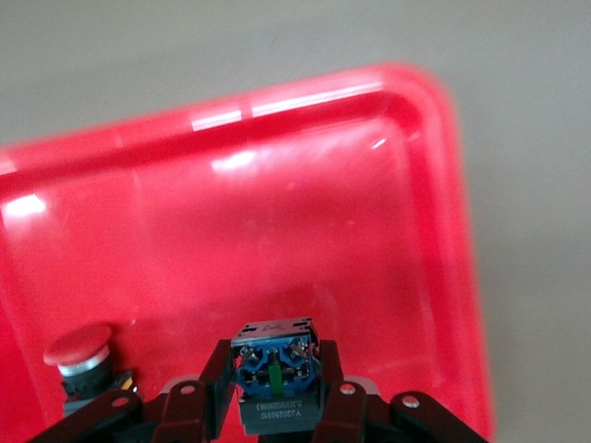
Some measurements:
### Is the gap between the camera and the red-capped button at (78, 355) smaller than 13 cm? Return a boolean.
false

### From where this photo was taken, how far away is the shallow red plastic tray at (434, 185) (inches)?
8.2 in

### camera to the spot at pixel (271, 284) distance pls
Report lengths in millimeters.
242 mm

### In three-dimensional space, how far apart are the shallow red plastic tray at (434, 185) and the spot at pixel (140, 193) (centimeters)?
18.4 cm

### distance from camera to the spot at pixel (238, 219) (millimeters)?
235 mm

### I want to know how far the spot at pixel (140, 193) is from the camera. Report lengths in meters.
0.233 m

